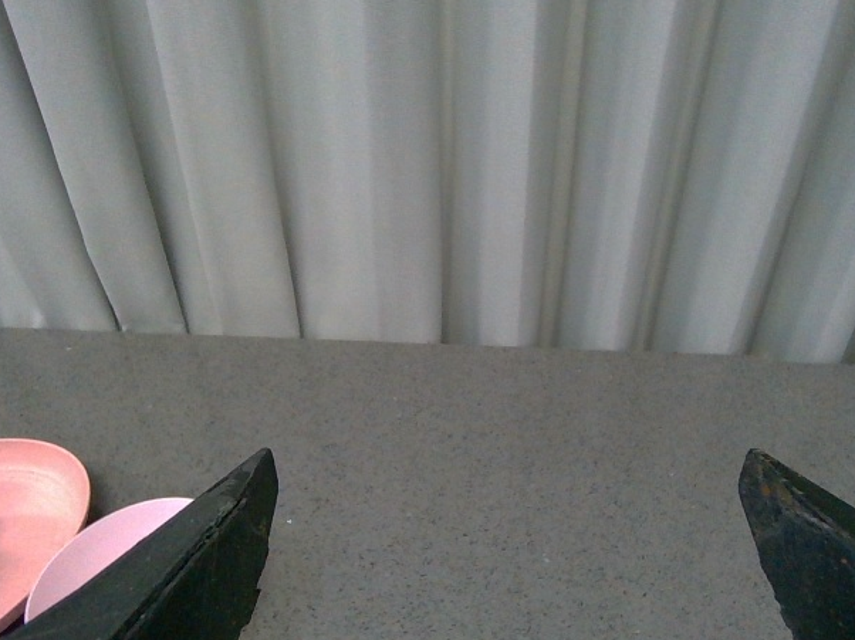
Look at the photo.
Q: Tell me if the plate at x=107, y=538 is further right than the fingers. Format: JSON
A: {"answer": false}
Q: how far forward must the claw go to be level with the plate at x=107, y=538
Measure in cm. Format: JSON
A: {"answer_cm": 18.8}
